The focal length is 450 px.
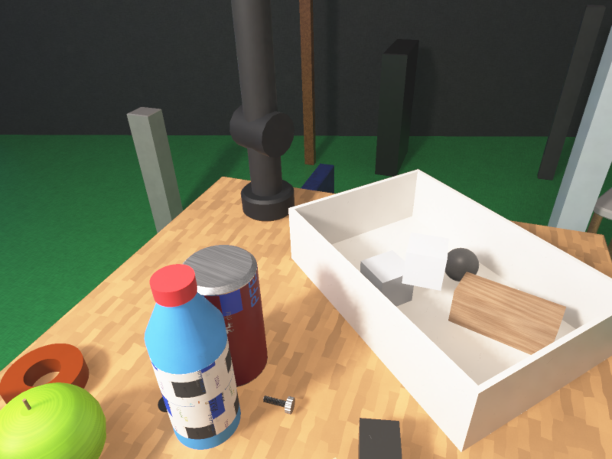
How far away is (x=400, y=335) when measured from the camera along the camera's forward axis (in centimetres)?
39.2

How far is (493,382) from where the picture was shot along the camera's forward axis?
32.5 centimetres

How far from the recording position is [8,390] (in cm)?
40.0

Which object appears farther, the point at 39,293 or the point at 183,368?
the point at 39,293

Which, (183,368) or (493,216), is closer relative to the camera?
(183,368)

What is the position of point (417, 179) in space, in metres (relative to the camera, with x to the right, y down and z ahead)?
(0.153, -0.069, 0.617)

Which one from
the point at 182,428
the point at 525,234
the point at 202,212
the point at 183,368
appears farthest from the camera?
the point at 202,212

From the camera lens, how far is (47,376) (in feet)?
1.425

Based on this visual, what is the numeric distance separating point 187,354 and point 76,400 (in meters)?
0.103

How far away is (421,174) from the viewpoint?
607mm

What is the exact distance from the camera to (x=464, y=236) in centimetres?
56.7

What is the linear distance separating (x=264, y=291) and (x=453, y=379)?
0.822ft

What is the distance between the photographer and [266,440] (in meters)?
0.373

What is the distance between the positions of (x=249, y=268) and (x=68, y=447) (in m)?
0.178

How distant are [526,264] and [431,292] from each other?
0.107 m

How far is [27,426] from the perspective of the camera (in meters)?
0.309

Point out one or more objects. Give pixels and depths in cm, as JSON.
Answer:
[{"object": "bottle", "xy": [191, 359], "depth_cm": 31.0}, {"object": "block", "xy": [388, 276], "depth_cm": 47.4}, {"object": "ball", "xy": [460, 263], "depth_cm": 50.5}, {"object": "bolt", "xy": [281, 403], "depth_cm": 39.1}]

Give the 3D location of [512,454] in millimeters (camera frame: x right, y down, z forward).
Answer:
(165, 179, 357)
